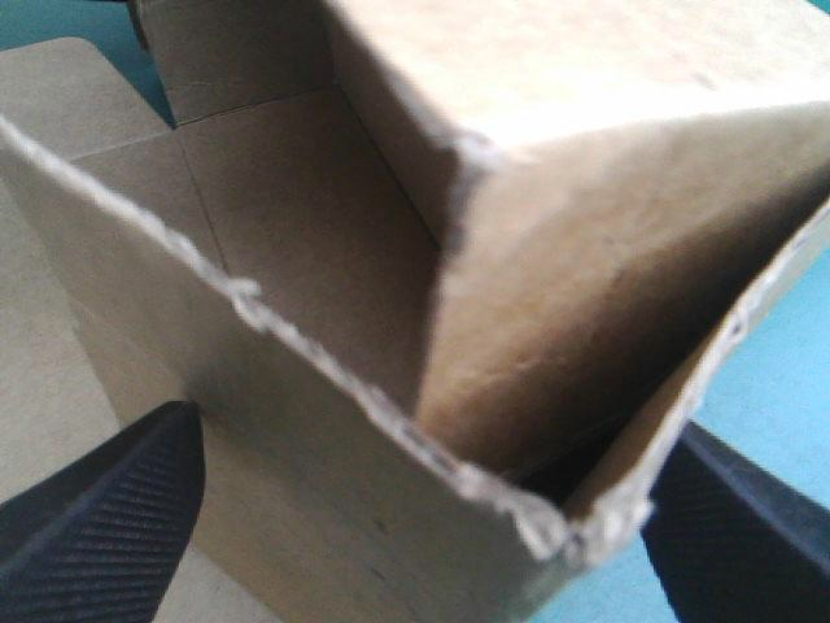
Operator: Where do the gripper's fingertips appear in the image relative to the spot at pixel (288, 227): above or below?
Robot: Below.
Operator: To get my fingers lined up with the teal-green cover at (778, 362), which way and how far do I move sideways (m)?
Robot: Right 0.157 metres.
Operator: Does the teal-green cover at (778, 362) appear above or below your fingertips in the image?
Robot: Above.
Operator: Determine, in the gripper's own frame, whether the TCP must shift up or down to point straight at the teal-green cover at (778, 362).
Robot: Down.
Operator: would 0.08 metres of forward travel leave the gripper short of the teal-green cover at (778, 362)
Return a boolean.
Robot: True
